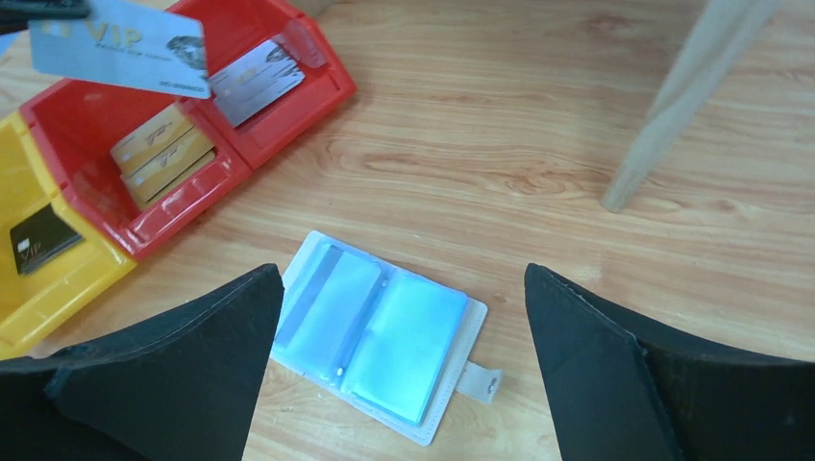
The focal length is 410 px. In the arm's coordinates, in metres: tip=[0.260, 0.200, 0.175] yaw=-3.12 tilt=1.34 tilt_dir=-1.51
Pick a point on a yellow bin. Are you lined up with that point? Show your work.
Yellow bin: at (58, 288)
Where the gripper would land if it went straight down: (437, 352)
Gap right in the image ≈ -0.292 m
Gap up in the image ≈ 0.051 m
Image right, in the arm's axes = (cos(yaw), sin(yaw)) = (cos(-3.12), sin(-3.12)) = (-1.000, -0.022)
Image up, in the arm's axes = (-sin(yaw), cos(yaw)) = (0.022, -1.000)
Move = gap right × image right + gap up × image up = -0.292 × (-1.000, -0.022) + 0.051 × (0.022, -1.000) = (0.293, -0.045) m
New position = tip + move = (0.260, 0.200) + (0.293, -0.045) = (0.553, 0.155) m
Distance to move = √(0.293² + (-0.045)²) = 0.296 m
Lined up (within 0.02 m)? 0.296 ≥ 0.02, so no
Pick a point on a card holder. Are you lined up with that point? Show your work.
Card holder: at (404, 351)
Where the gripper would land if it went straight down: (437, 352)
Gap right in the image ≈ -0.023 m
Gap up in the image ≈ 0.001 m
Image right, in the arm's axes = (cos(yaw), sin(yaw)) = (cos(-3.12), sin(-3.12)) = (-1.000, -0.022)
Image up, in the arm's axes = (-sin(yaw), cos(yaw)) = (0.022, -1.000)
Move = gap right × image right + gap up × image up = -0.023 × (-1.000, -0.022) + 0.001 × (0.022, -1.000) = (0.023, 0.000) m
New position = tip + move = (0.260, 0.200) + (0.023, 0.000) = (0.283, 0.200) m
Distance to move = √(0.023² + 0.000²) = 0.023 m
Lined up (within 0.02 m)? 0.023 ≥ 0.02, so no
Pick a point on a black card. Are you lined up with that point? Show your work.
Black card: at (43, 238)
Where the gripper would land if it went straight down: (437, 352)
Gap right in the image ≈ -0.372 m
Gap up in the image ≈ 0.116 m
Image right, in the arm's axes = (cos(yaw), sin(yaw)) = (cos(-3.12), sin(-3.12)) = (-1.000, -0.022)
Image up, in the arm's axes = (-sin(yaw), cos(yaw)) = (0.022, -1.000)
Move = gap right × image right + gap up × image up = -0.372 × (-1.000, -0.022) + 0.116 × (0.022, -1.000) = (0.375, -0.108) m
New position = tip + move = (0.260, 0.200) + (0.375, -0.108) = (0.635, 0.092) m
Distance to move = √(0.375² + (-0.108)²) = 0.390 m
Lined up (within 0.02 m)? 0.390 ≥ 0.02, so no
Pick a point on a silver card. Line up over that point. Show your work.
Silver card: at (120, 46)
Where the gripper would land if it went straight down: (437, 352)
Gap right in the image ≈ -0.157 m
Gap up in the image ≈ 0.148 m
Image right, in the arm's axes = (cos(yaw), sin(yaw)) = (cos(-3.12), sin(-3.12)) = (-1.000, -0.022)
Image up, in the arm's axes = (-sin(yaw), cos(yaw)) = (0.022, -1.000)
Move = gap right × image right + gap up × image up = -0.157 × (-1.000, -0.022) + 0.148 × (0.022, -1.000) = (0.160, -0.145) m
New position = tip + move = (0.260, 0.200) + (0.160, -0.145) = (0.420, 0.055) m
Distance to move = √(0.160² + (-0.145)²) = 0.216 m
Lined up to begin with (within 0.02 m)? 0.216 ≥ 0.02, so no
